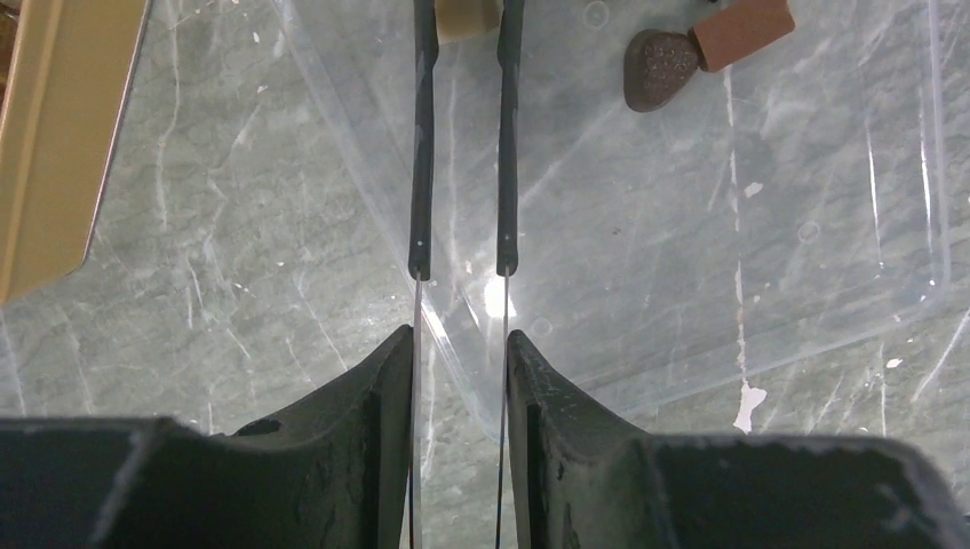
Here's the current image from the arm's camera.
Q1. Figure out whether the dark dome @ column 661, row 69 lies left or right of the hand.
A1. Right

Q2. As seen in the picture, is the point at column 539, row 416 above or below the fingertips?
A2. Below

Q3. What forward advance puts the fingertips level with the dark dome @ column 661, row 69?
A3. Around 11.3 cm

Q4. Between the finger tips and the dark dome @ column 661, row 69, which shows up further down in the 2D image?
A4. The finger tips

